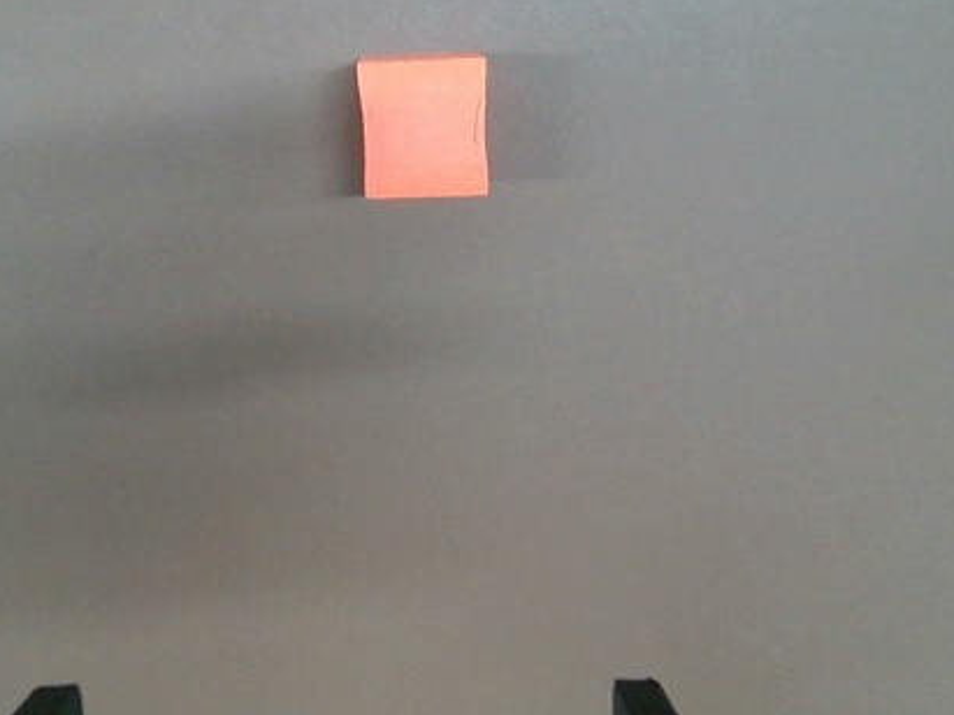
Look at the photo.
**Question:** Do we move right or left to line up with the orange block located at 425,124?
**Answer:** Right

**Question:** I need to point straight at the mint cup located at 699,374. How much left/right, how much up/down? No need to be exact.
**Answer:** Not in view

